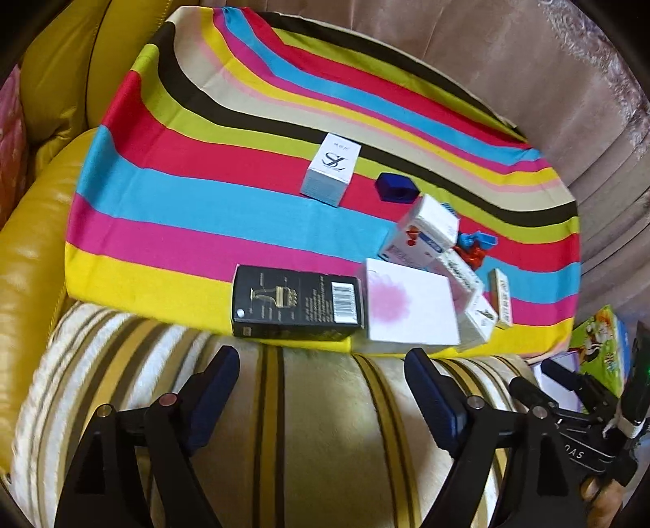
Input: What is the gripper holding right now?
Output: Nothing
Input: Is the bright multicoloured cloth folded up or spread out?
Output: It is spread out over the seat.
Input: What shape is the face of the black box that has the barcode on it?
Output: Rectangular
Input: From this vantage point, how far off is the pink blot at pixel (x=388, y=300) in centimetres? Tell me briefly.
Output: Roughly 17.8 cm.
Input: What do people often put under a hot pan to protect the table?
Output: A trivet
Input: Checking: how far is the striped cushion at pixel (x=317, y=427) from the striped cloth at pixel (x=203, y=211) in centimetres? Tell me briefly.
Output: About 19.3 cm.
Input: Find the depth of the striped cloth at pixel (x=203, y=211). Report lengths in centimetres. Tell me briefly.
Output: About 20.2 cm.
